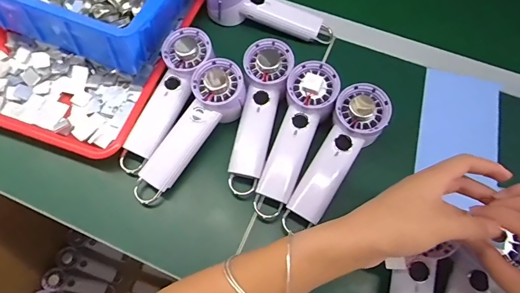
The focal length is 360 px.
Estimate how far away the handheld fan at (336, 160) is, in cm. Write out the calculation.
Opposite edges: (379, 87), (282, 225)
Actual span ≈ 20.3 cm
Apparent span = √((379 − 282)² + (225 − 87)²) = 169 px
Depth = focal length × actual span / apparent span = 360 × 20.3 / 169 = 43.2 cm
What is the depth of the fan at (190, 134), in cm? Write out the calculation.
Opposite edges: (229, 59), (147, 205)
Actual span ≈ 20.8 cm
Apparent span = √((229 − 147)² + (205 − 59)²) = 167 px
Depth = focal length × actual span / apparent span = 360 × 20.8 / 167 = 44.8 cm
